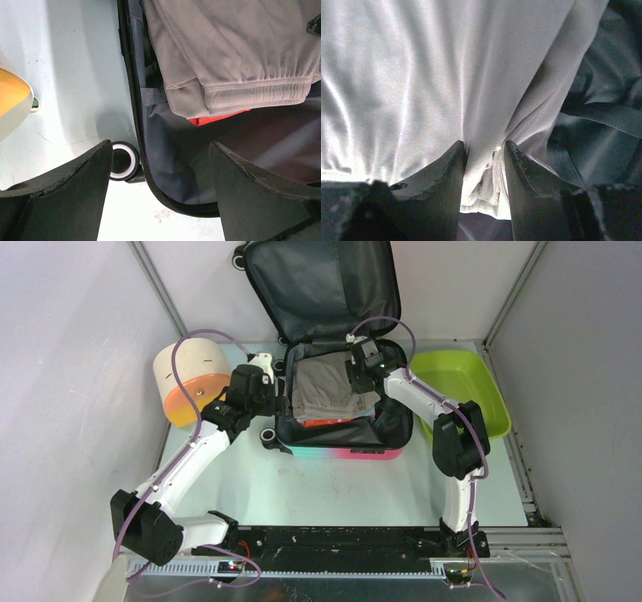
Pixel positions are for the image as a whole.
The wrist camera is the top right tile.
How far from the tips of my gripper is the garment at (393, 72) (inches)? Tell me briefly.
Distance from the fingertips to the garment at (393, 72): 3.2 in.

What's the forward offset of the grey strap at (634, 125) from the fingertips along the tool axis (inches)? Answer in a sentence.
Counting only the direction the gripper points, the grey strap at (634, 125) is ahead of the jaw tips by 1.3 in.

To get my fingers lined up with the grey strap at (634, 125), which way and how far do I move sideways (inches)? Answer in a sentence.
I need to move sideways to line up with the grey strap at (634, 125), and the move is 5.2 in right.

